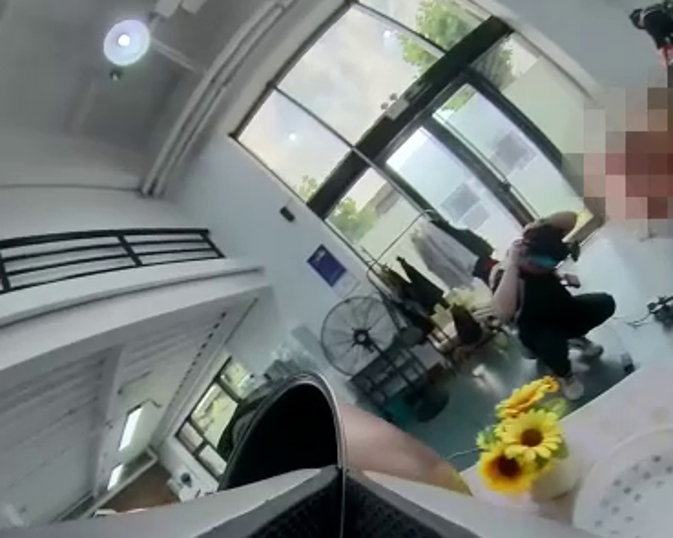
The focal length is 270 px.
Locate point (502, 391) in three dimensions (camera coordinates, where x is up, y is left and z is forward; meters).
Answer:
(-0.902, -1.319, 1.811)

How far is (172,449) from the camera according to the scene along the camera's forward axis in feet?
14.350

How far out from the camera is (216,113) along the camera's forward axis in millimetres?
3882

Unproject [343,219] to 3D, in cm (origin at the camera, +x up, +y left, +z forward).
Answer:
(64.1, -9.2, 365.6)

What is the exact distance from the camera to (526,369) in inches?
70.23

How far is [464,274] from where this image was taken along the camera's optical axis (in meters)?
2.735

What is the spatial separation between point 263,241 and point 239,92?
2193mm

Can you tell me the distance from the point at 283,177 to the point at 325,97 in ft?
3.999

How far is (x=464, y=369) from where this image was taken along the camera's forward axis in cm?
268.0

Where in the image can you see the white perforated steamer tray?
(661, 504)

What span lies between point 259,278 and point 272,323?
665 millimetres

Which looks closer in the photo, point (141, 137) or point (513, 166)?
point (513, 166)

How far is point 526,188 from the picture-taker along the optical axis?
9.679 feet

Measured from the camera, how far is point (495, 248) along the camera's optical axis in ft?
10.203

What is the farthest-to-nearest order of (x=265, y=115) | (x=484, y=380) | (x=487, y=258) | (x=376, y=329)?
(x=265, y=115), (x=376, y=329), (x=487, y=258), (x=484, y=380)

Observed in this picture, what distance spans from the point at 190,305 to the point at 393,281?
2072mm

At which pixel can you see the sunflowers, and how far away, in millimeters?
(526, 425), 318 millimeters

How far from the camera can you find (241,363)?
4049 millimetres
